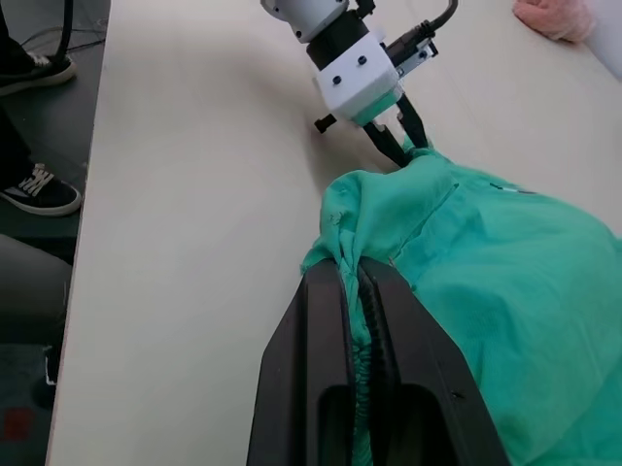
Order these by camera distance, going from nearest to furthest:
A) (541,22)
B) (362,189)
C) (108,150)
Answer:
(362,189) < (108,150) < (541,22)

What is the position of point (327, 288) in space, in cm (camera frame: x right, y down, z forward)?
(0.4, 1.1, 7.6)

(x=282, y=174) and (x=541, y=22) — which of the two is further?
(x=541, y=22)

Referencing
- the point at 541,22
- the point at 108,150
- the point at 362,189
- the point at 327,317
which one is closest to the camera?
the point at 327,317

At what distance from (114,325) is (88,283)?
0.029 metres

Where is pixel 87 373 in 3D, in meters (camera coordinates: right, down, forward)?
(-0.108, 0.069, 0.186)

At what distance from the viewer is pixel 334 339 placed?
65 millimetres

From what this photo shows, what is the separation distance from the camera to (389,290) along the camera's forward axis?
76 mm

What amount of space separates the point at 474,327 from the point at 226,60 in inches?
12.61

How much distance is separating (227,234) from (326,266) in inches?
6.85

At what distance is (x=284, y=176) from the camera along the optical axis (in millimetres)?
290

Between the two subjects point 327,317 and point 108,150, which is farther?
point 108,150

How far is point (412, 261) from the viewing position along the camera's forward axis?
0.404ft

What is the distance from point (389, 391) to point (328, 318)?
0.016 m

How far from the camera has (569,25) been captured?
25.73 inches

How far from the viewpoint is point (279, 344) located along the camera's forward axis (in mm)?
68

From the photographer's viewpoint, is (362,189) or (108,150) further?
(108,150)

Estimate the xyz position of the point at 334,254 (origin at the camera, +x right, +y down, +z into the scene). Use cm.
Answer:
(0.7, 0.5, 9.3)

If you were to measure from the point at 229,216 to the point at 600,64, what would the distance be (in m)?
0.735

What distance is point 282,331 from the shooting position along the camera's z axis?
0.070 m

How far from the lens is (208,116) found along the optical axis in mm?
299

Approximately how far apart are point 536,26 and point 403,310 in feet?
2.595

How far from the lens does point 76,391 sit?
0.181 m
